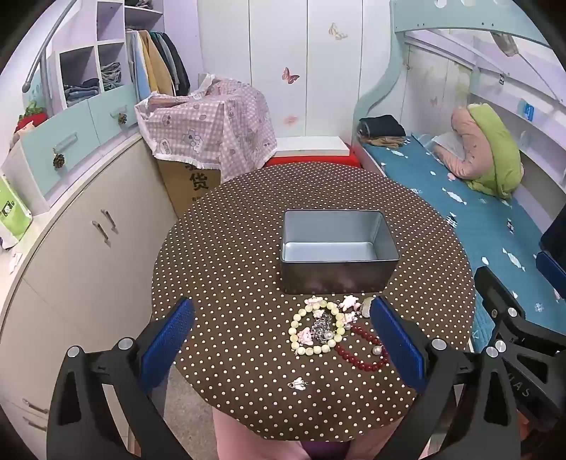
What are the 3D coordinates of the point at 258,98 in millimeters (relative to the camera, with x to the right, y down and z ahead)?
(-166, -888, 1192)

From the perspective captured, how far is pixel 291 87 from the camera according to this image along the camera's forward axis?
1336mm

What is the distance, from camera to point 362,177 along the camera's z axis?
19.65 inches

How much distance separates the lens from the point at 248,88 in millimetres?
1132

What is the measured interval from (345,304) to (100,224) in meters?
0.850

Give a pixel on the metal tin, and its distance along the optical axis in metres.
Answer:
[338,244], 0.343 metres

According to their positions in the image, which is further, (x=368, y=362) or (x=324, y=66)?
(x=324, y=66)

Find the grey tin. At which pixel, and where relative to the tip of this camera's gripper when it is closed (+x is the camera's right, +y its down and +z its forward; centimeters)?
[338, 280], offset (6.7, 1.8, 13.1)

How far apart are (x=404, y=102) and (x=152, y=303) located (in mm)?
1970

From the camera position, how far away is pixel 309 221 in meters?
0.319

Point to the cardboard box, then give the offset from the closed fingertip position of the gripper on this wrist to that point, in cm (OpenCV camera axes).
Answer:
[193,182], offset (-48.4, -32.5, 94.4)

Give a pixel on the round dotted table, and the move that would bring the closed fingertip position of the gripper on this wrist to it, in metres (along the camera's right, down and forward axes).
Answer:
(230,255), offset (-0.085, -0.006, 0.213)

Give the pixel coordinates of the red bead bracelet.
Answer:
[361, 349]

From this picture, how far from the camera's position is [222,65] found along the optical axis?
1.164 metres

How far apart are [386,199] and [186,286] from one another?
16.65 inches

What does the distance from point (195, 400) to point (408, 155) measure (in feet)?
6.137

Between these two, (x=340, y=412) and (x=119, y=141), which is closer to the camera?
(x=340, y=412)

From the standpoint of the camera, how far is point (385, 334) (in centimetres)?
8.8

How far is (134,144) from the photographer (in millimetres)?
789

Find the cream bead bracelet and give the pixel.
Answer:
(316, 326)

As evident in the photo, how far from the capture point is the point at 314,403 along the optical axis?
0.603ft

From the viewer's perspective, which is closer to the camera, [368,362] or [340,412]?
[340,412]

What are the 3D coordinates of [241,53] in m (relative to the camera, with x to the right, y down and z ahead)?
(-0.300, -1.295, 1.120)
